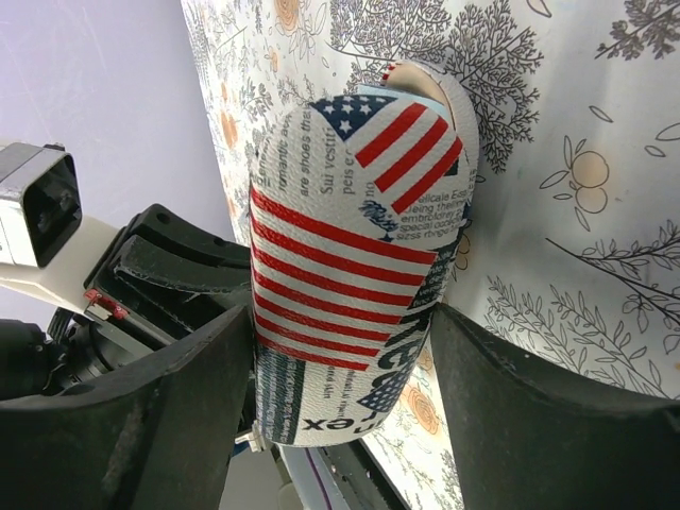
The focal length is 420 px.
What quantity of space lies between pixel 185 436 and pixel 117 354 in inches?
6.40

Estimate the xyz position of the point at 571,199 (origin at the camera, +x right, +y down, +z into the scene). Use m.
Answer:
(0.063, -0.017, 0.115)

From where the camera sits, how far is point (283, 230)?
115 mm

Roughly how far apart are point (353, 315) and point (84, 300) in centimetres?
13.7

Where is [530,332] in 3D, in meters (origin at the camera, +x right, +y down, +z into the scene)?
(0.065, 0.025, 0.144)

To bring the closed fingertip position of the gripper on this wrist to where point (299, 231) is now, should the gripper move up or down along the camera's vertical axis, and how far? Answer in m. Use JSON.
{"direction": "up", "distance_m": 0.027}

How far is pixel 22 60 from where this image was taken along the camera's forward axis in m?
0.545

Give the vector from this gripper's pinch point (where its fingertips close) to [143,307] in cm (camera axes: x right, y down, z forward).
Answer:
(-9.2, 0.3, 4.6)

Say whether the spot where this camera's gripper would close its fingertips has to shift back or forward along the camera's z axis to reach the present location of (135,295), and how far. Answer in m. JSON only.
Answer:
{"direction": "forward", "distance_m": 0.044}

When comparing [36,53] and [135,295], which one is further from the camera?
[36,53]

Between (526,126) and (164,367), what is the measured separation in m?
0.115

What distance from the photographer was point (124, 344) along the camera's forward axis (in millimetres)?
200

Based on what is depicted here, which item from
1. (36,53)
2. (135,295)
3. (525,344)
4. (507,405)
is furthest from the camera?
(36,53)

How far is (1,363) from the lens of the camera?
0.660 feet

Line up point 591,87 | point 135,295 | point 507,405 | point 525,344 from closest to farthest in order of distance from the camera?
point 507,405, point 591,87, point 525,344, point 135,295

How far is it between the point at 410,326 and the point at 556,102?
0.253 feet

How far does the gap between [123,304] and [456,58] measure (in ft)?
0.561

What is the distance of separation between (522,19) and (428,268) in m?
0.073

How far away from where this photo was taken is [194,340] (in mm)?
105

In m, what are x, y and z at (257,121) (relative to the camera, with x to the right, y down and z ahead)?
(-0.077, -0.122, 0.368)

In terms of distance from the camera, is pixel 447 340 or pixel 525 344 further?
pixel 525 344

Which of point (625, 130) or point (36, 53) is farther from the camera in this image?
point (36, 53)

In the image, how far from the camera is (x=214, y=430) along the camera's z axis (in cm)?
10.2

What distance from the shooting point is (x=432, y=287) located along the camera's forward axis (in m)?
0.129

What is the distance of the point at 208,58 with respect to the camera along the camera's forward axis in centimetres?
47.5

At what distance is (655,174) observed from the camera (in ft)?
0.308

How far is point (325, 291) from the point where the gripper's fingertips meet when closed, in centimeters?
2.8
